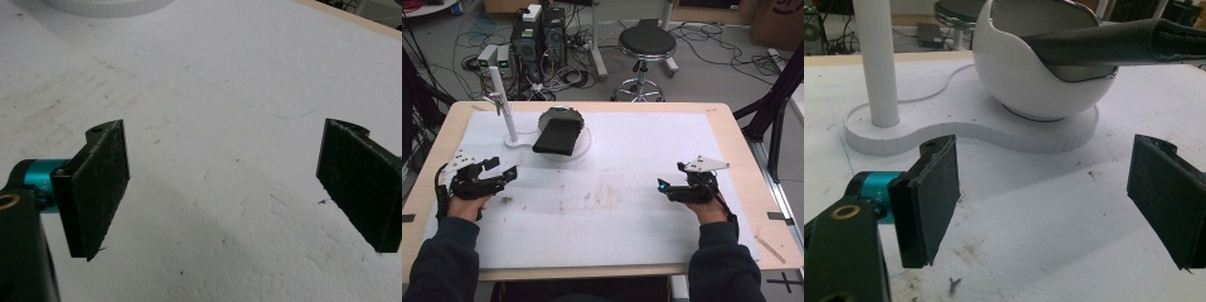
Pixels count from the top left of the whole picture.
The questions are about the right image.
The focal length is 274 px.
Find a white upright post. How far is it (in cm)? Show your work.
Location: (876, 62)
Edges: (864, 64), (893, 61)
Span in the image = √((893 − 864)² + (64 − 61)²) = 29 px
Actual span ≈ 1.9 cm
Distance from the camera = focal length × actual span ÷ span in the image = 274 × 1.9 ÷ 29 = 18.0 cm
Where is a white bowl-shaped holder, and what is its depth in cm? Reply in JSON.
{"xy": [1030, 81], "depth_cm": 21.3}
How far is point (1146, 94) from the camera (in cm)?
40.9
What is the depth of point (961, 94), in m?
0.27
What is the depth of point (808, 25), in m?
1.20
